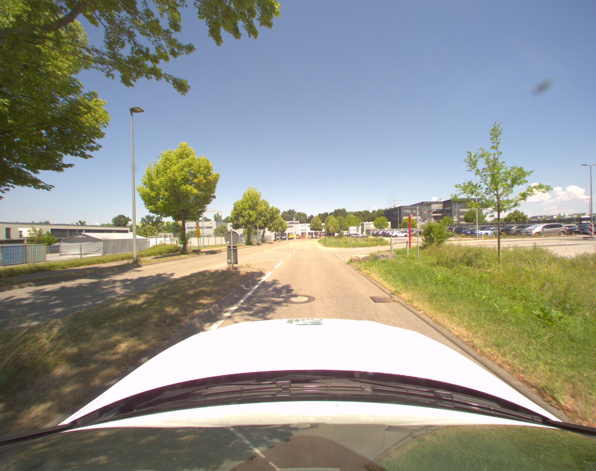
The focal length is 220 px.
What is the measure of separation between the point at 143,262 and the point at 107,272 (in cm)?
257

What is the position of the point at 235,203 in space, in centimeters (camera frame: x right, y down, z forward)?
(-1018, -462, 3381)

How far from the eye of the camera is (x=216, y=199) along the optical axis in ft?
62.9

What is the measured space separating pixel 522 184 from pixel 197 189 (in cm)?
1783

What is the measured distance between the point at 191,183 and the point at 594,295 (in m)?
18.7

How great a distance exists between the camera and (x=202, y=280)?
6.93 m

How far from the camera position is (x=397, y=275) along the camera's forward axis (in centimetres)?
738

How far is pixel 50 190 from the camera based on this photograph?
821cm

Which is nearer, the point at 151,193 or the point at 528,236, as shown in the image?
the point at 151,193

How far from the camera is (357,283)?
6.94 meters

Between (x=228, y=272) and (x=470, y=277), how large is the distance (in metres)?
7.62

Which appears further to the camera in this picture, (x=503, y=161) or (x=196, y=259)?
(x=196, y=259)

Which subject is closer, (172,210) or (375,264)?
(375,264)

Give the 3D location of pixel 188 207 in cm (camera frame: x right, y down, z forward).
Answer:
(-855, -197, 1683)

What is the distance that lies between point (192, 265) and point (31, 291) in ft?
19.0

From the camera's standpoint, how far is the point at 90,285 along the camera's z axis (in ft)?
22.2

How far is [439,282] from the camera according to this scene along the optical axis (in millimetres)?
5970

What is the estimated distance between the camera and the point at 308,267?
10847mm

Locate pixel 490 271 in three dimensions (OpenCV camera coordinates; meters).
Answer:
(5.39, 1.06, 6.38)

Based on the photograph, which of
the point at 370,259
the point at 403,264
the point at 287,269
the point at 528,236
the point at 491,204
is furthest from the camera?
the point at 528,236

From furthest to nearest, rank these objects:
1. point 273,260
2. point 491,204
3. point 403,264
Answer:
1. point 273,260
2. point 403,264
3. point 491,204

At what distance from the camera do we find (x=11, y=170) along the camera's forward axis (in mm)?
7986

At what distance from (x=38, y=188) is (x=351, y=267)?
40.6 ft
